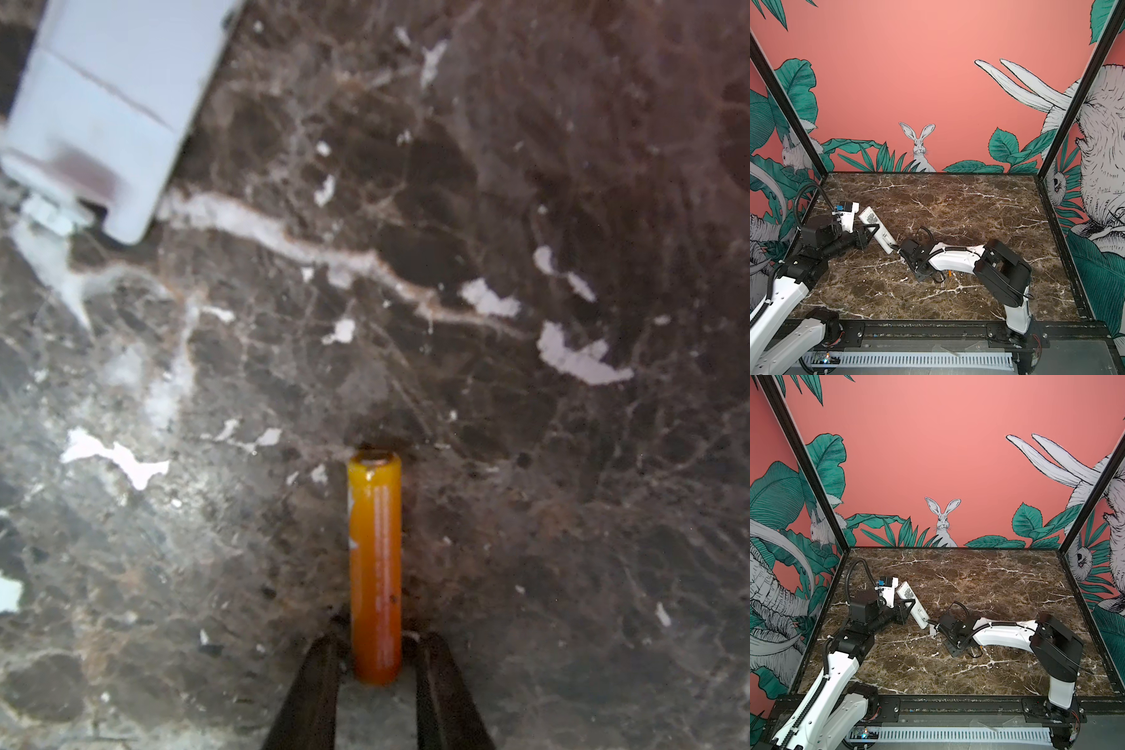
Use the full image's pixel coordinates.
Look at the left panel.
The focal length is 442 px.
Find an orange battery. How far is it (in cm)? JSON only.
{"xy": [375, 558], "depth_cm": 8.4}
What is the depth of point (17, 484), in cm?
8.5
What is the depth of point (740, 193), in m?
0.085
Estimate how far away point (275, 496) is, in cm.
8.9
